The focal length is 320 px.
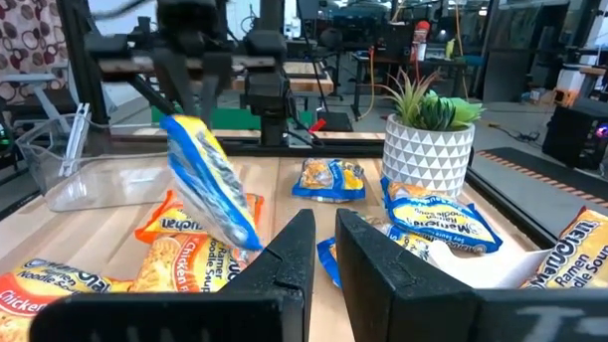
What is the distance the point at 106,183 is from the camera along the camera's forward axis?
0.465m

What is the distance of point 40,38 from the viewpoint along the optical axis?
2292mm

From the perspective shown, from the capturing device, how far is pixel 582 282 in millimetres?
278

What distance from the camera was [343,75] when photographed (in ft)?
14.725

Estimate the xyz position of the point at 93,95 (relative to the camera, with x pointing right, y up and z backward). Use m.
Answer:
(-0.409, 0.146, -0.618)

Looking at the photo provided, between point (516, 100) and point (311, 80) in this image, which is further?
point (516, 100)

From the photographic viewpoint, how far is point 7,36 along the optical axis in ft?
6.902

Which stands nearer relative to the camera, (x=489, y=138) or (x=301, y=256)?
(x=301, y=256)

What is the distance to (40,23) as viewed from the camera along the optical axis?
228.1cm

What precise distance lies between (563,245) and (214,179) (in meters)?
0.322

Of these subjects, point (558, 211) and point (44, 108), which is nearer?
point (44, 108)

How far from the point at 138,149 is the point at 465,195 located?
63.7 cm

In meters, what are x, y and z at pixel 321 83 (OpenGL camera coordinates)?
(0.090, 0.444, -1.640)

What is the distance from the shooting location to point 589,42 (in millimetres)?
3779

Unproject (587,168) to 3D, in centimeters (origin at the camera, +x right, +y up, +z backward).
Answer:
(255.2, 2.3, -292.5)

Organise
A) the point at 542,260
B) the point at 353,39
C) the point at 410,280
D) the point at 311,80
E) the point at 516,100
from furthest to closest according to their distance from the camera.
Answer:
1. the point at 516,100
2. the point at 353,39
3. the point at 311,80
4. the point at 542,260
5. the point at 410,280

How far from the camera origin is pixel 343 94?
180.21 inches

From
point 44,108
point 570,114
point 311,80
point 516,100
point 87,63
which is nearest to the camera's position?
point 87,63

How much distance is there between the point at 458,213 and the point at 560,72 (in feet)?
19.069

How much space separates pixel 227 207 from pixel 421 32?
3.940m

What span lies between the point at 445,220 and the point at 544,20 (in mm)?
5774

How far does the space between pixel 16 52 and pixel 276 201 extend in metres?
2.662

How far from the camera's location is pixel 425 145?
1.528ft
